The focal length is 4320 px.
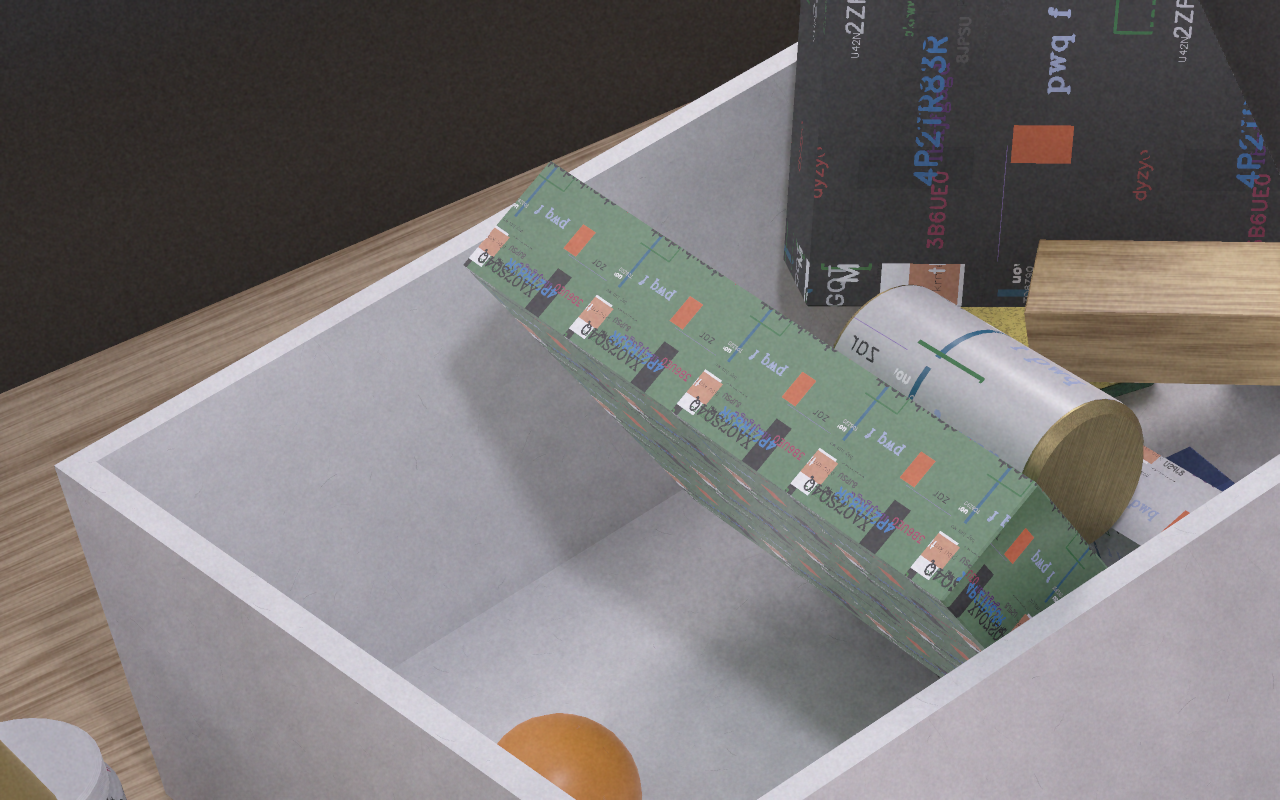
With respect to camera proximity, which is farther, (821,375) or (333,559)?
(333,559)

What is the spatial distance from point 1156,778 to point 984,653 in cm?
10.4

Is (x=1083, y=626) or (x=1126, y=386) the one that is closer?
(x=1083, y=626)

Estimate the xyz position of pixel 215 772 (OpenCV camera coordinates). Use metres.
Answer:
(-0.170, 0.150, 1.733)

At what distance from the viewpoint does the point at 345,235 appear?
7.011ft

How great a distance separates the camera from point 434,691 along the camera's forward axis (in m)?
1.82

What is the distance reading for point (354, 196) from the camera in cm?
212.9

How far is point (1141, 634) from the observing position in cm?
151.8

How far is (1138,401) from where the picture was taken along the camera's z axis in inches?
74.29

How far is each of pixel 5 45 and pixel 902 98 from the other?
47.7cm

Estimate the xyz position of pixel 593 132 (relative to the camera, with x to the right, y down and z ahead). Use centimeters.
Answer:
(-2.3, -13.5, 217.3)

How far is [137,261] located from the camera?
2093 millimetres

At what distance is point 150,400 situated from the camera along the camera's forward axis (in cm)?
206.0

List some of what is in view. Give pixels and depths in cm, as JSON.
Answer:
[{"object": "box", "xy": [783, 430], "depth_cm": 154.7}]

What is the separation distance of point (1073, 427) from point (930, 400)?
6.4 centimetres

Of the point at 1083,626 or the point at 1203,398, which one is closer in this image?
the point at 1083,626

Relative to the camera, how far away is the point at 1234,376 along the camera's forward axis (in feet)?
5.66

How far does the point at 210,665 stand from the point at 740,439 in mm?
251
